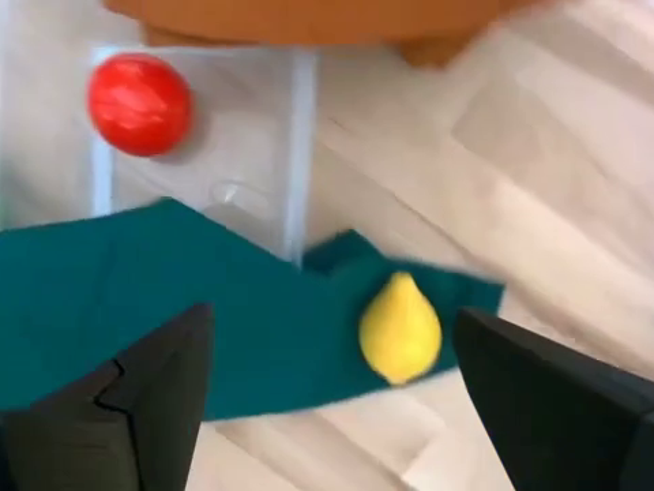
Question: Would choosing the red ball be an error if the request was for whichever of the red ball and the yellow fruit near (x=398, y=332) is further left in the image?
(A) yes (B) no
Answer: B

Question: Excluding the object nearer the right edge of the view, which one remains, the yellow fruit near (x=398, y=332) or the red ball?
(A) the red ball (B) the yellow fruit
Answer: A

